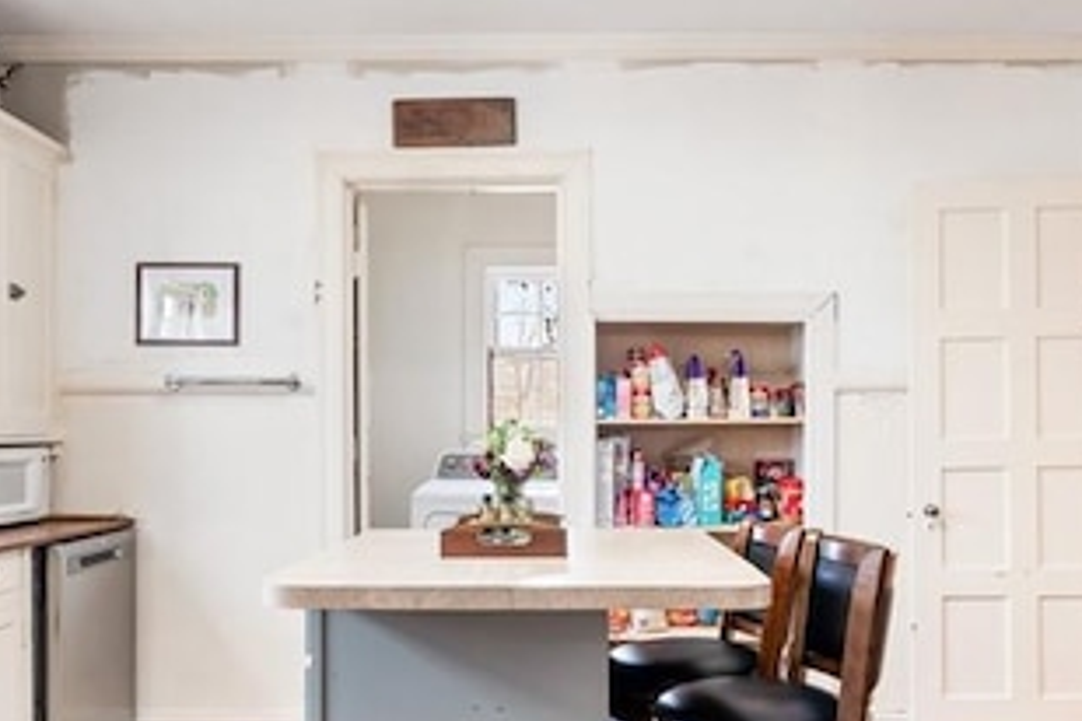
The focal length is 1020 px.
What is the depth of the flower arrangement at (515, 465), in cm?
239.8
